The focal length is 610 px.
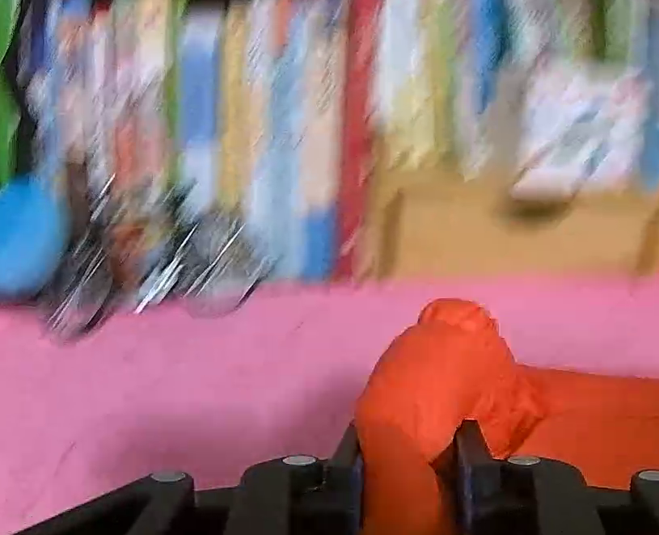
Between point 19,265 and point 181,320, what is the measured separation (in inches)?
4.61

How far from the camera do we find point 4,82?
0.34 metres

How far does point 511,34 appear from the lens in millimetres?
448

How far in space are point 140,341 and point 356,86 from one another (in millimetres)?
218

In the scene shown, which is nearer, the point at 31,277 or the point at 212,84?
the point at 31,277

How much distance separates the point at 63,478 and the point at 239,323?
172 millimetres

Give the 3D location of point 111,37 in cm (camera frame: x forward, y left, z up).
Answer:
(36.0, 14.7, 15.0)

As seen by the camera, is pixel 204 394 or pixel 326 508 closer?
pixel 326 508

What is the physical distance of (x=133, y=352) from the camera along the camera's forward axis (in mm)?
362

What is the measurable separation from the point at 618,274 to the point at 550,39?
209mm

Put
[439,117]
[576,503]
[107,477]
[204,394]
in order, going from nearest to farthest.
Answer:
[576,503] → [107,477] → [204,394] → [439,117]

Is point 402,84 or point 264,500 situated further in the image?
point 402,84

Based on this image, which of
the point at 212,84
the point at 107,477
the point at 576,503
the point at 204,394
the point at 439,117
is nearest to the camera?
the point at 576,503

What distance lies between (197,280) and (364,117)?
158 mm

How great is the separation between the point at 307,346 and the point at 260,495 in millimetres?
291

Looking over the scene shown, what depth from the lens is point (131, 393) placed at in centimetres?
32.5

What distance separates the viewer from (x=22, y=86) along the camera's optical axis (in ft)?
1.13

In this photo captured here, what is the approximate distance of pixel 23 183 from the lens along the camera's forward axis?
360 millimetres

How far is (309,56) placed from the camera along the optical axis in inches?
15.55

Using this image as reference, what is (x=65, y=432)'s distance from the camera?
287mm

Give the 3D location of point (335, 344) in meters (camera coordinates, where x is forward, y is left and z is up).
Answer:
(0.382, -0.003, -0.049)

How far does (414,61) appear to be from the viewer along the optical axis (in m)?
0.44

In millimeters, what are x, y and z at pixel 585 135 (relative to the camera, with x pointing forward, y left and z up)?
(420, -190, 102)
